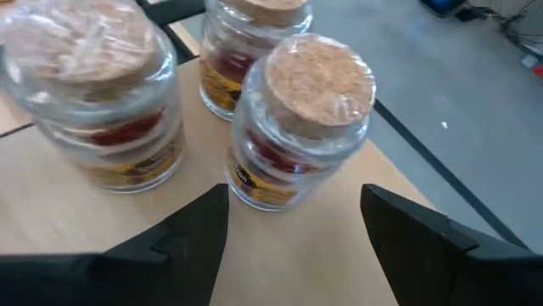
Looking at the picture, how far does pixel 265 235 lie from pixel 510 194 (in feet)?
6.06

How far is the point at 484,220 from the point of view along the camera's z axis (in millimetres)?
1324

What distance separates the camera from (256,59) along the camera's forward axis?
0.09 meters

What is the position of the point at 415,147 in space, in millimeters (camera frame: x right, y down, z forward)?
(742, -23, 1412)

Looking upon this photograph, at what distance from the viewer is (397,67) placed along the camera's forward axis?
65.39 inches

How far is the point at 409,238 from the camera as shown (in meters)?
0.07

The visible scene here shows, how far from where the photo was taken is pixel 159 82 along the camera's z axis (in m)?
0.07

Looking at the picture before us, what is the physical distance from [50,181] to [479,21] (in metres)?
2.88

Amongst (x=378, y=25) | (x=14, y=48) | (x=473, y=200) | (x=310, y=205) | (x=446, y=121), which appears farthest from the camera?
(x=378, y=25)

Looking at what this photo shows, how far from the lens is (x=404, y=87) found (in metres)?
1.60

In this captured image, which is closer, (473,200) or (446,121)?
(473,200)

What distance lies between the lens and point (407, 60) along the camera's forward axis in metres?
1.72

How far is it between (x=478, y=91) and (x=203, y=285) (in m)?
2.21

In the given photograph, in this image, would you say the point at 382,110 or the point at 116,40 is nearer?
the point at 116,40

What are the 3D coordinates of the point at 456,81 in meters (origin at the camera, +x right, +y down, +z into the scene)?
(1.191, -0.453, 1.750)

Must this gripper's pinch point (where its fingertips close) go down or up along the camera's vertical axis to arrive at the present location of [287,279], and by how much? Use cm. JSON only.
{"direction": "down", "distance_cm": 2.9}

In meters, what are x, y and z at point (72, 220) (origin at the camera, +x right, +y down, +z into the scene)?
(-0.068, 0.024, 0.094)

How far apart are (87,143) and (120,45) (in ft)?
0.10

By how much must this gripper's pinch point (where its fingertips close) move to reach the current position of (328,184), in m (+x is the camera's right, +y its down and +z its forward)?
(0.015, -0.004, 0.015)

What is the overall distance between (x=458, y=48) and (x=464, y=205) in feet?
3.94

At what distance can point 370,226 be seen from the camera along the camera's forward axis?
9.7 cm

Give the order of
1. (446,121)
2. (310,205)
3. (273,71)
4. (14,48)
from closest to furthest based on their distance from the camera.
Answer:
1. (14,48)
2. (273,71)
3. (310,205)
4. (446,121)

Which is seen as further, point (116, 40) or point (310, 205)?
point (310, 205)

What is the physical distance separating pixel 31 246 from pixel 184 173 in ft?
0.17

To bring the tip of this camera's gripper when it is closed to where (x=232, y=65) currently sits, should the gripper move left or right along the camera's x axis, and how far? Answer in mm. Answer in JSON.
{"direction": "left", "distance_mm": 24}

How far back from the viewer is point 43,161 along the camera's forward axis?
9.9 centimetres

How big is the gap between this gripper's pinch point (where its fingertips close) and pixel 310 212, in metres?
0.01
